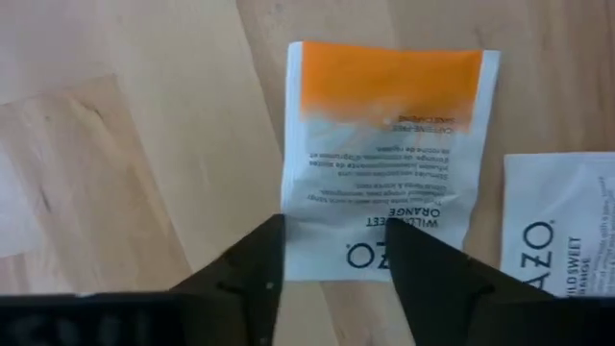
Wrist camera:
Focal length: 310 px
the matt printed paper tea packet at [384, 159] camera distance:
0.101 metres
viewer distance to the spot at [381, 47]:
0.101 metres
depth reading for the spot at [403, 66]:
0.097 metres
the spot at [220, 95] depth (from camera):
0.106 metres
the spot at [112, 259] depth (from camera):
0.118 metres
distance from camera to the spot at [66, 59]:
0.105 metres
